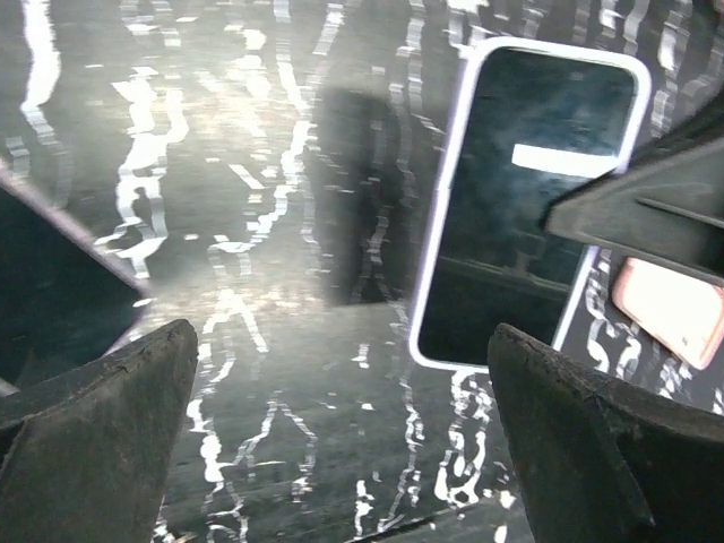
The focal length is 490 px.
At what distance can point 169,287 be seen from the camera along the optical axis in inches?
9.51

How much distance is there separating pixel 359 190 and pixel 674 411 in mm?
214

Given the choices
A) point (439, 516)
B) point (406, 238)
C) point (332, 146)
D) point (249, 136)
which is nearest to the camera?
point (249, 136)

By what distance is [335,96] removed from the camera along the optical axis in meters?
0.26

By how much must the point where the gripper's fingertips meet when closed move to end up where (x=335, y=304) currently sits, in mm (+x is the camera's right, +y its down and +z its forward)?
(-9, 0, 136)

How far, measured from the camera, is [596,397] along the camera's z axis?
0.290ft

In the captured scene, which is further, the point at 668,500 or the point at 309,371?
the point at 309,371

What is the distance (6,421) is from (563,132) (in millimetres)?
210

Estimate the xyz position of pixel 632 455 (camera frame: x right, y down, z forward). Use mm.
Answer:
(42, 28, 76)

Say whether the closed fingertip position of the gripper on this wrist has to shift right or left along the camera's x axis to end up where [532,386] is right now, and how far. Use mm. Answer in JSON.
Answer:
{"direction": "right", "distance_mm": 46}

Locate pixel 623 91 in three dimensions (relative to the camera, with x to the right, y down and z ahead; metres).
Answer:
(0.106, -0.073, 0.199)

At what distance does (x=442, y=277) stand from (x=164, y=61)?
162 millimetres

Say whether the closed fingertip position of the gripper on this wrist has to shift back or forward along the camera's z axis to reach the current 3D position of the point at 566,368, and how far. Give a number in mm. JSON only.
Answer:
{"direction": "back", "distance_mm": 44}

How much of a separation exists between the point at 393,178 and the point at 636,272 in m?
0.24

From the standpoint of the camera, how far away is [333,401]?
0.30 meters

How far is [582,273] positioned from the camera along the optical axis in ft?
0.76

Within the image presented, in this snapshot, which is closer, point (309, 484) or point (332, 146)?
point (332, 146)

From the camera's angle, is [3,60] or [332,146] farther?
[332,146]

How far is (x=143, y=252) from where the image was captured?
0.23 m

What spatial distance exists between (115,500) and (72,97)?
0.599ft

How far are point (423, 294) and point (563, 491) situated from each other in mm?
136

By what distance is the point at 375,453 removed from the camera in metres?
0.32

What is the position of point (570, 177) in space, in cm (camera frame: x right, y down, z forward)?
(9.0, -4.1, 21.4)

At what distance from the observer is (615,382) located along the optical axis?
0.10 meters

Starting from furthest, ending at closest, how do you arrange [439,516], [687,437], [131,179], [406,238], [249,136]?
[439,516] → [406,238] → [249,136] → [131,179] → [687,437]

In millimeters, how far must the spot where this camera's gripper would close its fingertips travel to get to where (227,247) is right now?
124

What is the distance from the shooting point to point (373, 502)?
327 millimetres
